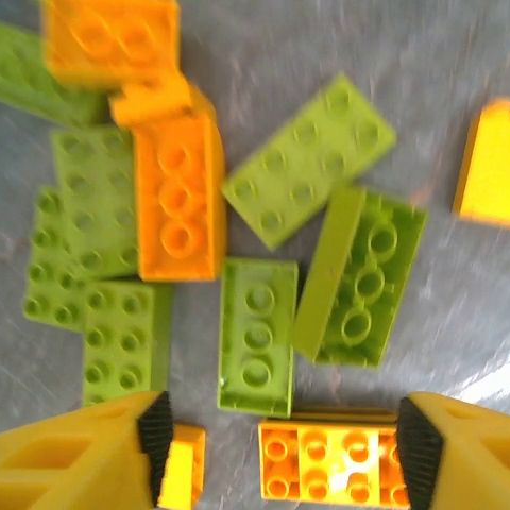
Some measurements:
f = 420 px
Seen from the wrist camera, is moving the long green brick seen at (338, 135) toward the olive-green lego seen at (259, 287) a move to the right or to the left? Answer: left
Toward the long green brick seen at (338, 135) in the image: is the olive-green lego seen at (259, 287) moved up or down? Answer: up
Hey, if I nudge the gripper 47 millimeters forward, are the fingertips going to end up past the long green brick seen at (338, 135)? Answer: no
